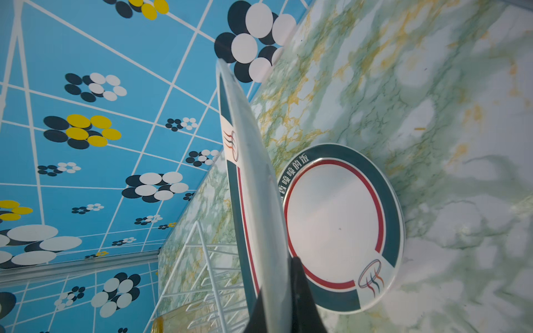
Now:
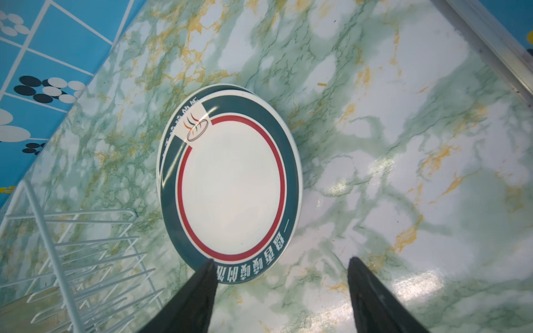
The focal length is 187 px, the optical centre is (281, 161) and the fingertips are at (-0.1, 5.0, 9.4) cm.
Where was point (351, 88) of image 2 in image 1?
[459, 128]
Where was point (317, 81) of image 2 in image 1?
[414, 126]
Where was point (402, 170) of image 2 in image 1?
out of view
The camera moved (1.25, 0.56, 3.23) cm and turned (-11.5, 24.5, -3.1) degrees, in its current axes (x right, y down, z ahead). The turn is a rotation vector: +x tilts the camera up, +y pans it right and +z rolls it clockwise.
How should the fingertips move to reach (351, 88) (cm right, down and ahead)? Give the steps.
In image 1: (459, 128)
Lens distortion: small, but non-square pixels can throw off triangulation
Depth by eye: about 18.2 cm
Right of the camera: about 6.8 cm
Down from the camera: about -6.7 cm
Offset = (right, down, depth) - fingertips = (6.8, -6.7, 18.2) - (-0.1, 5.0, 9.4) = (6.9, -11.7, 8.8) cm
Between the fingers? no
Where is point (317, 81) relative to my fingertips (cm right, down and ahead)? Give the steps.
In image 1: (414, 126)
Lens distortion: small, but non-square pixels can throw off triangulation
Depth by eye: about 19.4 cm
Right of the camera: about 3.8 cm
Down from the camera: about -7.8 cm
Offset = (right, down, depth) - fingertips = (3.8, -7.8, 19.4) - (-0.1, 5.0, 9.4) = (3.9, -12.8, 10.0) cm
Between the fingers? no
